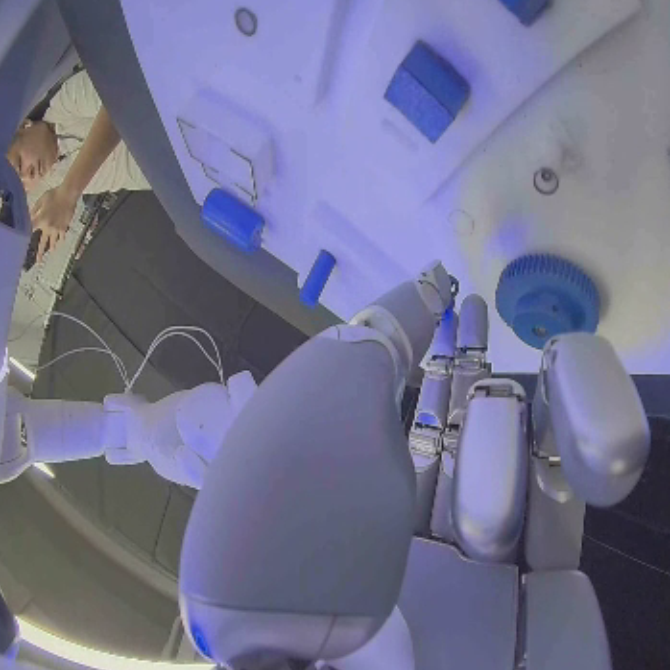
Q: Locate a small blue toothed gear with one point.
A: (x=546, y=298)
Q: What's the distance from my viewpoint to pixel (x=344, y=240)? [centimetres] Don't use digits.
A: nineteen centimetres
